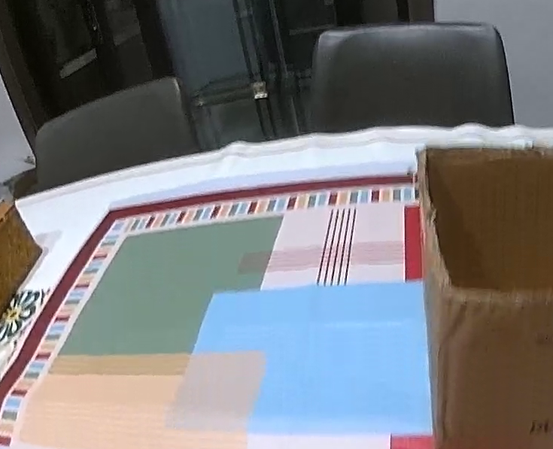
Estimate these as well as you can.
the surface at column 314, row 132 z-depth - 0.922 m
the surface at column 189, row 298 vs the patchwork tablecloth located at column 272, row 350 closest - the patchwork tablecloth located at column 272, row 350
range to the surface at column 47, row 207 - 0.791 m
the surface at column 349, row 19 rearward offset from the surface at column 191, row 261 - 0.829 m
Euclidean distance the patchwork tablecloth located at column 272, row 350 to the surface at column 47, row 207 - 0.619 m
